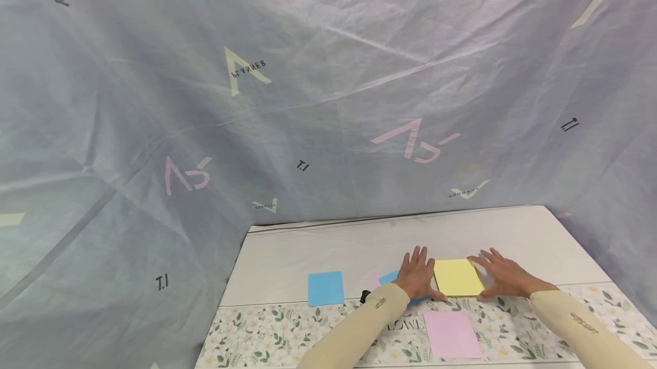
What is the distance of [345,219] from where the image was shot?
2.859 feet

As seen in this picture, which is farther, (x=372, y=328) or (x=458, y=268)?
(x=458, y=268)

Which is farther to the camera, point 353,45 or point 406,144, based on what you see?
point 406,144

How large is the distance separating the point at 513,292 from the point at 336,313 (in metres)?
0.40

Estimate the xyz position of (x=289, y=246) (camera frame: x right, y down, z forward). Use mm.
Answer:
(-129, 237, 830)

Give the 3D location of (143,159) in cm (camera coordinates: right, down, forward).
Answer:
(-38.4, -5.9, 50.7)

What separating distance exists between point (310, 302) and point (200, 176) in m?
0.49

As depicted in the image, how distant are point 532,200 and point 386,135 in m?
0.58

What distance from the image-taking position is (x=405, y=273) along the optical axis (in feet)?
1.93

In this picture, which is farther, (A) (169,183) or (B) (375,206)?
(B) (375,206)

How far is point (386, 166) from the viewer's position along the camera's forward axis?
61.2 centimetres

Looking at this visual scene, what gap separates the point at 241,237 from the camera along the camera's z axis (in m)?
0.88

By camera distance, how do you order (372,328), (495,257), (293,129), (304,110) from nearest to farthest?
(372,328) < (304,110) < (293,129) < (495,257)

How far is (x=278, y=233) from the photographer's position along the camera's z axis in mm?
897

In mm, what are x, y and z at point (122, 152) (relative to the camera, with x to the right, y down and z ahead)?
(-388, -68, 461)

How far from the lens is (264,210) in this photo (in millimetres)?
866

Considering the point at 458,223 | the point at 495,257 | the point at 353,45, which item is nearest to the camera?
the point at 353,45

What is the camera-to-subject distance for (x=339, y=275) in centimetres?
69.9

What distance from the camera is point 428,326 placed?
0.57 m

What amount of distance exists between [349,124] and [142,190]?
1.456 ft

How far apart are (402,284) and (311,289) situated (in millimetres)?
267

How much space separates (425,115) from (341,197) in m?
0.35

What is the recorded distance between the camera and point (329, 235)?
32.68 inches
